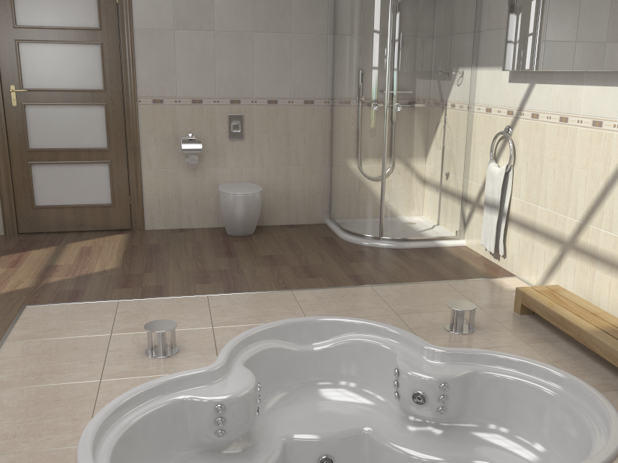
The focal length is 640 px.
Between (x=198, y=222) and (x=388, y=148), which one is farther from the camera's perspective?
(x=198, y=222)

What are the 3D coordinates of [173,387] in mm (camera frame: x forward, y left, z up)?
(2691, 575, -662)

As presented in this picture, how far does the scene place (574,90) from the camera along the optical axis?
3507 millimetres

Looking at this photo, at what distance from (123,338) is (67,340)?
0.86ft

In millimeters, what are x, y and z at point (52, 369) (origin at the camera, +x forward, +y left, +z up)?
(2799, 1122, -604)

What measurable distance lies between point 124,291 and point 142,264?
1.84 feet

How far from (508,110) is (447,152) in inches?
24.6

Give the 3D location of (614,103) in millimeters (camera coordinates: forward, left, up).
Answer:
(3193, -1529, 643)

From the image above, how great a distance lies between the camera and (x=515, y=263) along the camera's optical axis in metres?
4.18

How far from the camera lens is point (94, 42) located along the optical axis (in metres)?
4.88

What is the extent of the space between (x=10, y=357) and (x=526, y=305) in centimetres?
259

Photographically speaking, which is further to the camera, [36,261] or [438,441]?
[36,261]

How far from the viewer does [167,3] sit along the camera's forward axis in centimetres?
491

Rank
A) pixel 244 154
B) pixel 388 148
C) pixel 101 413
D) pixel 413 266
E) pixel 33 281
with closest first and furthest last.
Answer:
pixel 101 413 < pixel 33 281 < pixel 413 266 < pixel 388 148 < pixel 244 154

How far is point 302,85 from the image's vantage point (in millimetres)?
5260

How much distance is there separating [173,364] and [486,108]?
2.88 meters

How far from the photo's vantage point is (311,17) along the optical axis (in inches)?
203

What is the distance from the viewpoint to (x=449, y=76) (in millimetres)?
4589

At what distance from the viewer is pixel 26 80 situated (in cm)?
486

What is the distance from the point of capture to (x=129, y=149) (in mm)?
5094

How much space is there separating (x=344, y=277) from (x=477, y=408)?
1.37 meters

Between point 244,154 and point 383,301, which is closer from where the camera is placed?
point 383,301

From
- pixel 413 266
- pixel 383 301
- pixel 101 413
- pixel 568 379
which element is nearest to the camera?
pixel 101 413
